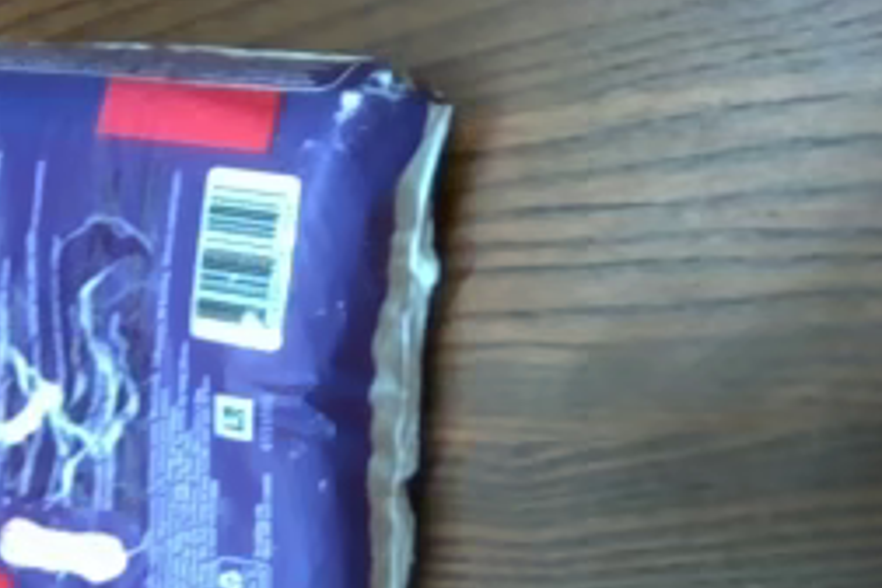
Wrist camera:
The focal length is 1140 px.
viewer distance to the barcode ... 22 centimeters
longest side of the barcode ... 3 centimeters
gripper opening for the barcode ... 2 centimeters
